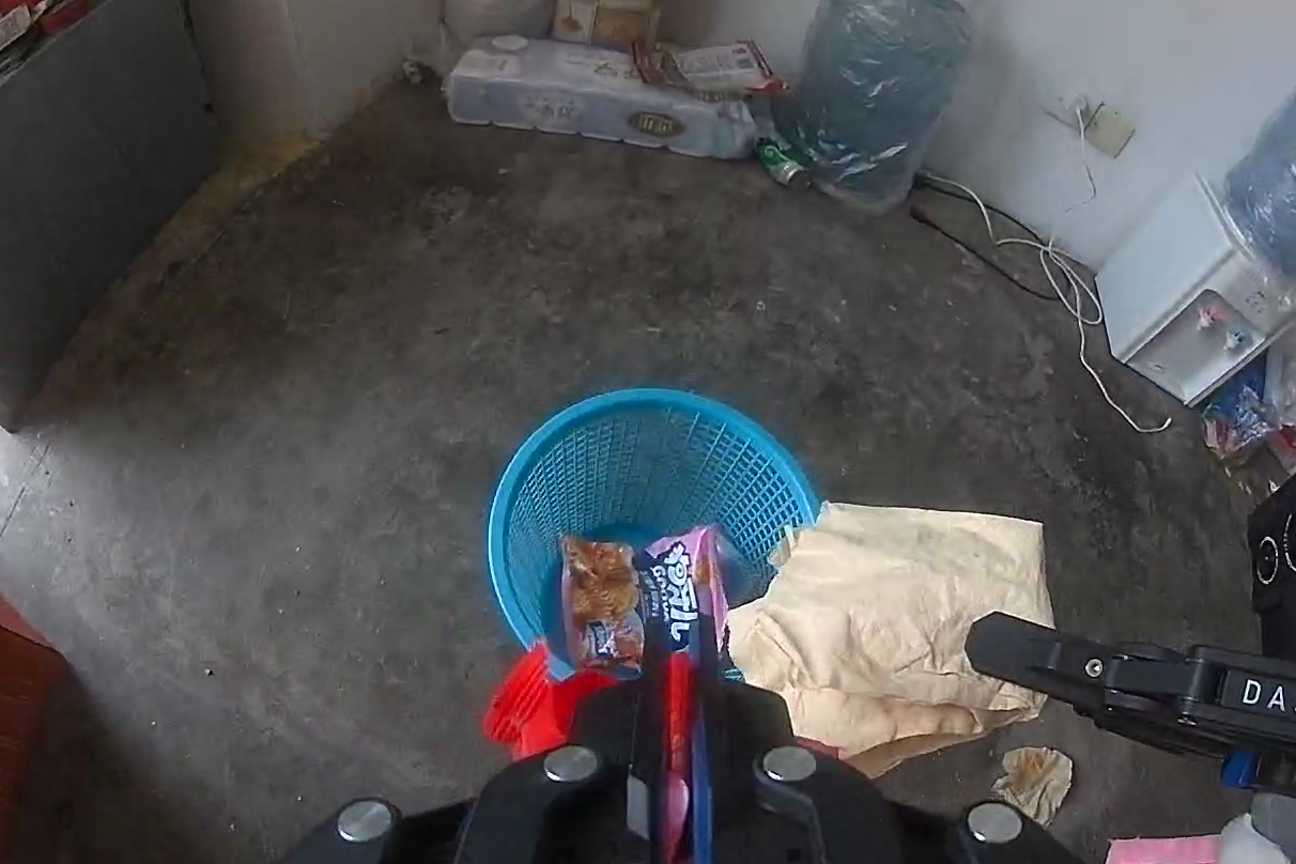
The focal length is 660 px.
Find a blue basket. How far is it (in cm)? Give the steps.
Pixel: (572, 460)
Opposite edges: (487, 561), (792, 456)
Apparent size = √((792 - 487)² + (561 - 456)²) = 323 px
True size ≈ 24.2 cm
Distance = focal length · true size / apparent size = 660 · 24.2 / 323 = 49.4 cm
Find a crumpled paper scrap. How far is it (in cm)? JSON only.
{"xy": [1037, 775], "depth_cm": 65.9}
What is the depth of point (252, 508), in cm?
61.2
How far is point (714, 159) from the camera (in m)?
1.024
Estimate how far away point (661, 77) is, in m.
0.951
